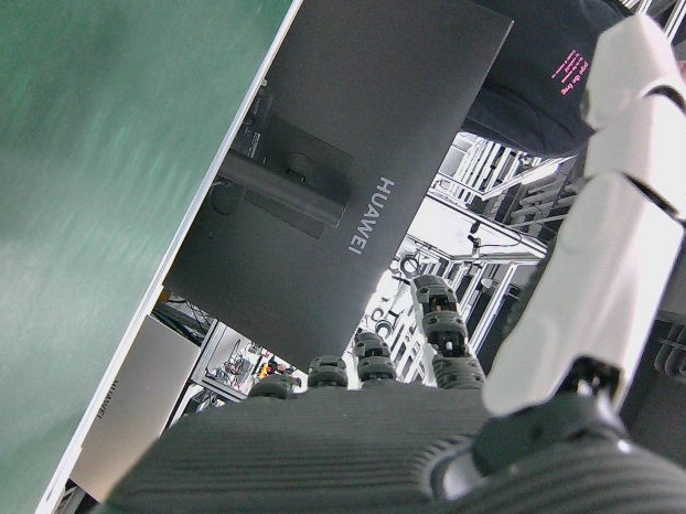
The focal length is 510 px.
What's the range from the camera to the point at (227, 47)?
0.236 meters
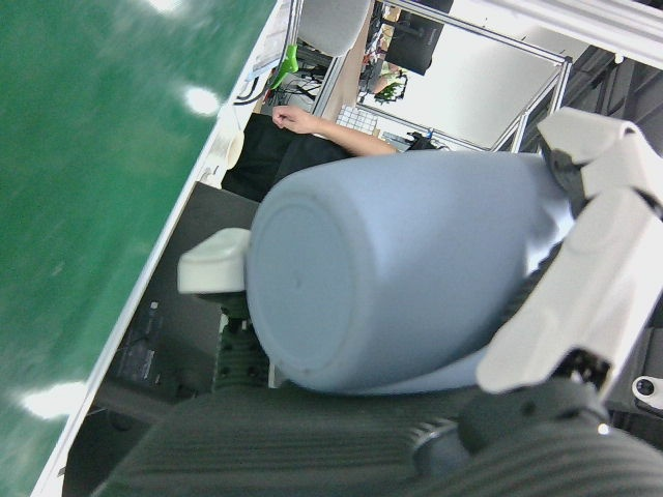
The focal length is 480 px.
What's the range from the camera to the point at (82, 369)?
0.271 meters
